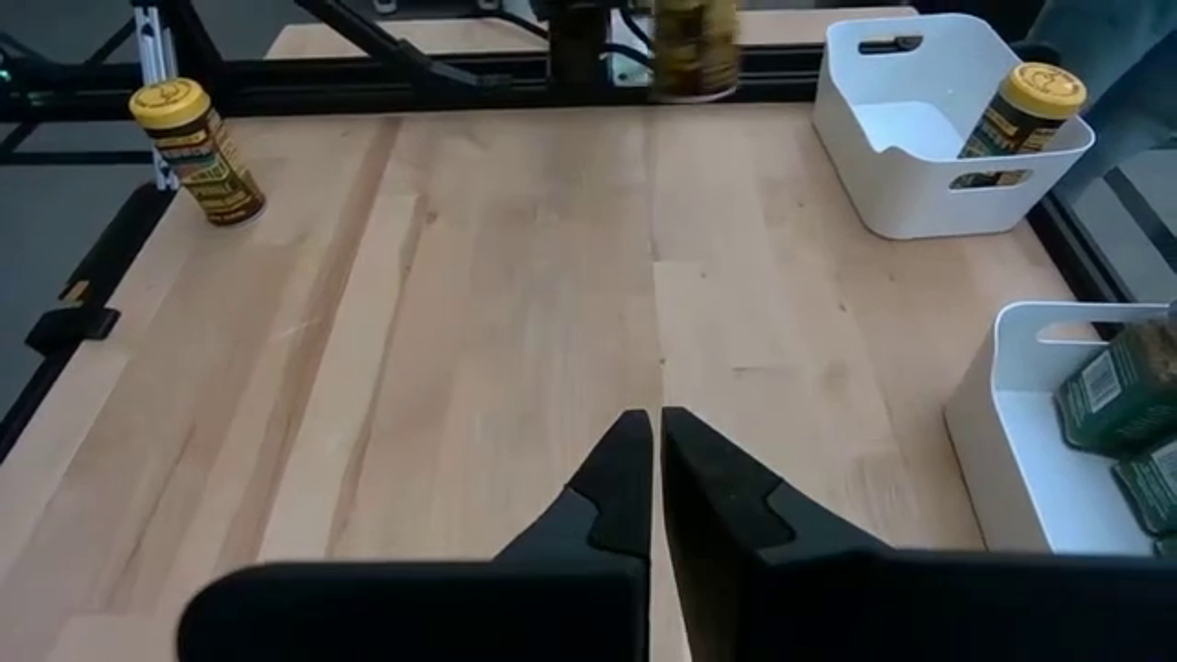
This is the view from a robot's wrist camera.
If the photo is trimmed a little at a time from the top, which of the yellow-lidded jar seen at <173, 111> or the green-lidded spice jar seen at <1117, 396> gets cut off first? The yellow-lidded jar
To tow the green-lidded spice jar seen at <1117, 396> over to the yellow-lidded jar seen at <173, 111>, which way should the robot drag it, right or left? Left
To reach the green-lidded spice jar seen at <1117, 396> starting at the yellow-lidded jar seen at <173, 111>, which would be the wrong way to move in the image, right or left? Left
